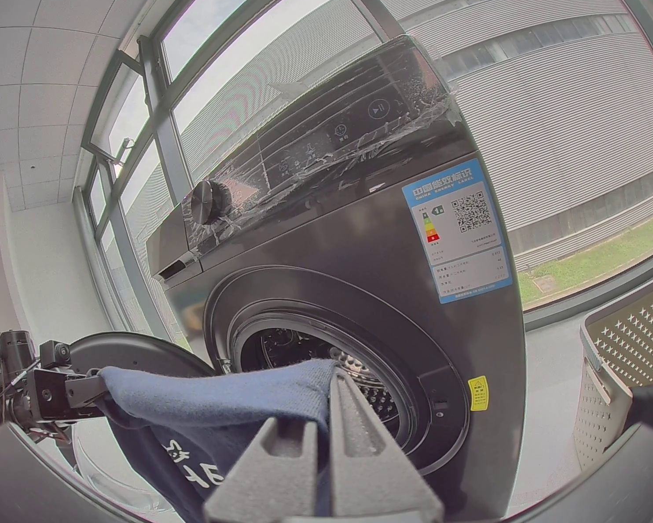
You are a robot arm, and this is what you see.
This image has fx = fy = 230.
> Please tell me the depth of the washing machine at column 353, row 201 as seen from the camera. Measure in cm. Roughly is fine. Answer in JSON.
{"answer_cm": 20}
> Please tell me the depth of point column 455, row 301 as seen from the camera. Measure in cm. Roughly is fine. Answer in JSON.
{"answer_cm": 19}
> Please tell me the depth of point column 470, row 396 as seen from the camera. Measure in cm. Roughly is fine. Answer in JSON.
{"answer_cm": 21}
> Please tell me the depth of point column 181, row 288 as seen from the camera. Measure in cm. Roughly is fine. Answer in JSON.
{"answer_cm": 38}
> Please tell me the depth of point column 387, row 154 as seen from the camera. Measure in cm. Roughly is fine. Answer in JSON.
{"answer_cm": 17}
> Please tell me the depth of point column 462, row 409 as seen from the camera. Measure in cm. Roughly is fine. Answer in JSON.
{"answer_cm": 22}
